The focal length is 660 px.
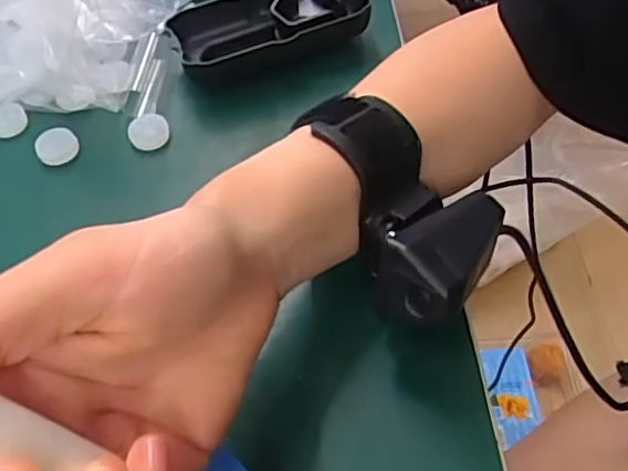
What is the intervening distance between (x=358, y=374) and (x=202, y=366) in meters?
0.088

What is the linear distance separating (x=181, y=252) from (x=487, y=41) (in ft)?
0.615

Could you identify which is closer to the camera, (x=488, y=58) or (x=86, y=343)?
(x=86, y=343)

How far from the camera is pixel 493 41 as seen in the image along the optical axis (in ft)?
0.963

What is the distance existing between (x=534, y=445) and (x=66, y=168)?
344 millimetres

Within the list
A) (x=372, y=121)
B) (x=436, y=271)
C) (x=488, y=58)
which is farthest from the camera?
(x=488, y=58)

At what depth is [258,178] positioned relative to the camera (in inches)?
8.95

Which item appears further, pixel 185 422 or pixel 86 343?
pixel 185 422

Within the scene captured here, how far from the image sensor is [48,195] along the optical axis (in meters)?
0.336

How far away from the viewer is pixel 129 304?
16.6 centimetres

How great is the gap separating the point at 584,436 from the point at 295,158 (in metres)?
0.304

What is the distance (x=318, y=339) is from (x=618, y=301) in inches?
37.77

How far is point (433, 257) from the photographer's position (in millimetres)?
229

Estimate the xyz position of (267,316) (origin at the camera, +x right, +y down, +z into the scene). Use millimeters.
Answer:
(-15, 26, 211)

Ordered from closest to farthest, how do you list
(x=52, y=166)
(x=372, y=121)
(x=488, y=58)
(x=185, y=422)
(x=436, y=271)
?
(x=185, y=422) < (x=436, y=271) < (x=372, y=121) < (x=488, y=58) < (x=52, y=166)

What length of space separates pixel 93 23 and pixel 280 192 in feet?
0.533

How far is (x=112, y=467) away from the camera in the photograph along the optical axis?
0.157 meters

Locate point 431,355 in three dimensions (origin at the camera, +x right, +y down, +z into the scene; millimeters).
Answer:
(49, 50, 271)

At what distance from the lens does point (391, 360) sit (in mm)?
269

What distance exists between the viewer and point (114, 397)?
0.182 meters

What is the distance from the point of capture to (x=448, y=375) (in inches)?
10.49

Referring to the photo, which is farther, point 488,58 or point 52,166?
point 52,166

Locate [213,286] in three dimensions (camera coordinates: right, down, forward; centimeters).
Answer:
(-2.8, 1.4, 18.3)
